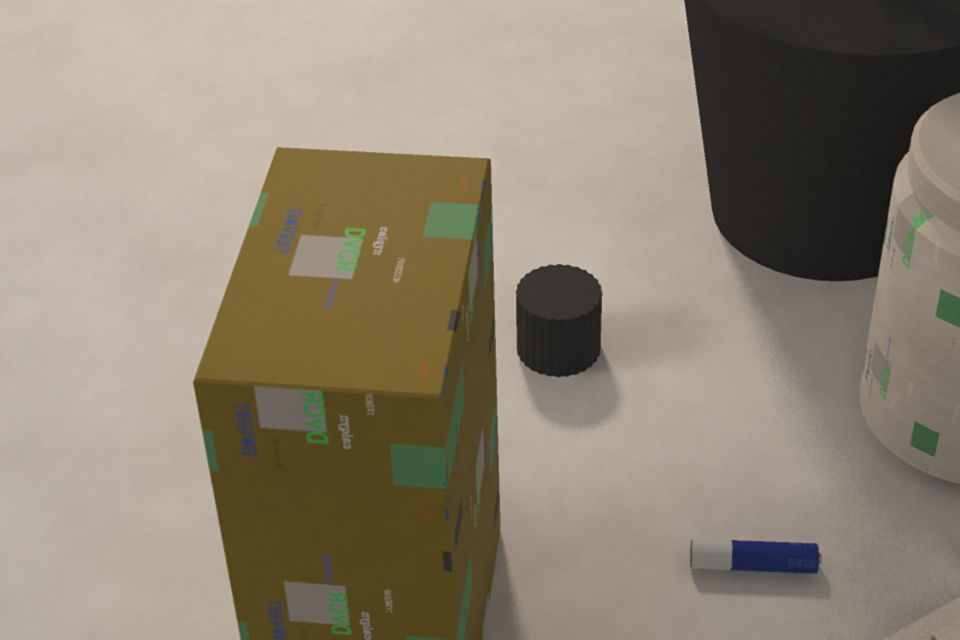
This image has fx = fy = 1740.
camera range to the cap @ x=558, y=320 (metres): 0.667
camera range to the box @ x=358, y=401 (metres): 0.446
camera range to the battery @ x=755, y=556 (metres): 0.604
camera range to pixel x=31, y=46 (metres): 0.878
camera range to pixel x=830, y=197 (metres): 0.688
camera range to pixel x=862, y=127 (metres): 0.657
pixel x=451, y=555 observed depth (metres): 0.482
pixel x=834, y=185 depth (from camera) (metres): 0.682
